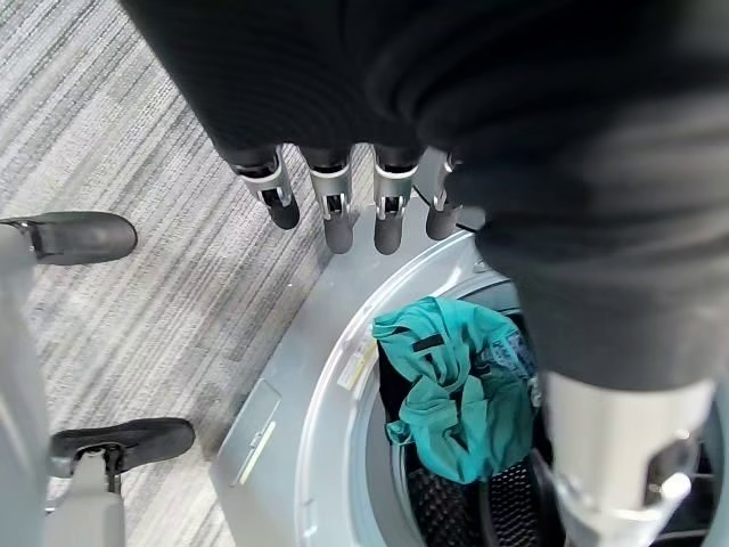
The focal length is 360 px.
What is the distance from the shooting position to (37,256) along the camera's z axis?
0.415 m

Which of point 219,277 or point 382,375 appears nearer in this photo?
point 382,375

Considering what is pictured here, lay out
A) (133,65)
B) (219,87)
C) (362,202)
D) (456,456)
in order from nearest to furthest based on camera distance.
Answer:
(219,87)
(456,456)
(133,65)
(362,202)

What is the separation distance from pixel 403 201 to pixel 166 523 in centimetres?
65.5

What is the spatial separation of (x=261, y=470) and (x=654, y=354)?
493 millimetres

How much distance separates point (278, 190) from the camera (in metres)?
0.143

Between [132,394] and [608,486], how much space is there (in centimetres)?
58.3

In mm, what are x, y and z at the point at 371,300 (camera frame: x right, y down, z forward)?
(0, 7, 472)

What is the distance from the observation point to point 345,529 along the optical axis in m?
0.349

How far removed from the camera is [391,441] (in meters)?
0.389

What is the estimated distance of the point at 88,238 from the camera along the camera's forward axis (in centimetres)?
43.8

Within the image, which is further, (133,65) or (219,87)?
(133,65)

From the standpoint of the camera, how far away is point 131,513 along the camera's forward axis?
1.723ft

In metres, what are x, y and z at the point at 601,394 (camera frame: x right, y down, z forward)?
(0.045, 0.019, 0.070)

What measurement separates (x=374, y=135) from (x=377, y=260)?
0.433 m

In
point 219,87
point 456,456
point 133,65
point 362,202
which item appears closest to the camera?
point 219,87

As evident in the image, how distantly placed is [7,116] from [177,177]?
0.178 metres

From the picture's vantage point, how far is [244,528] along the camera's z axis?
43.5 cm

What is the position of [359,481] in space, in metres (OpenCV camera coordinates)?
(-0.013, 0.191, 0.365)

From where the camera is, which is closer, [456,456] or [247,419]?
[456,456]

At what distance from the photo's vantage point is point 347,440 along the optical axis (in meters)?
0.397

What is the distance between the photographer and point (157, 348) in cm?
51.1

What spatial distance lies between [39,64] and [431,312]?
533 millimetres
